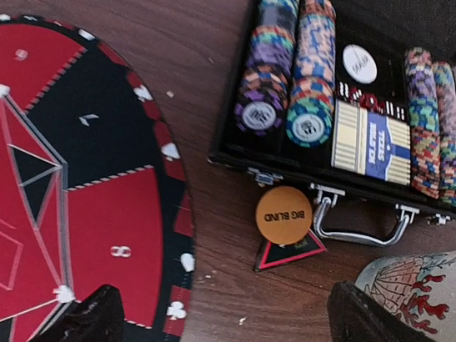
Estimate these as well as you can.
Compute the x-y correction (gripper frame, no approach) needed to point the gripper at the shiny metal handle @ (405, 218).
17.4 centimeters right; 6.3 centimeters down
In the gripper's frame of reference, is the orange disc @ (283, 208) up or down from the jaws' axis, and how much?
4.4 centimeters down
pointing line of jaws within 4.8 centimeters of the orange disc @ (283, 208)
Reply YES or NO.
NO
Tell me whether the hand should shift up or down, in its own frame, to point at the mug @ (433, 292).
down
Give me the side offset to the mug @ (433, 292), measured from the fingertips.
13.5 centimeters right
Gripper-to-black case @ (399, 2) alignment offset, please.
20.9 centimeters right; 14.6 centimeters up
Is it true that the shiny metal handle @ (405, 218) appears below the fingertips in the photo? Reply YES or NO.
NO
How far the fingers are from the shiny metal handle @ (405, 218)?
22.0 centimeters
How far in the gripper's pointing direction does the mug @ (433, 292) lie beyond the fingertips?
2.1 centimeters
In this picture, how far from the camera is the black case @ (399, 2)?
25.7 centimeters
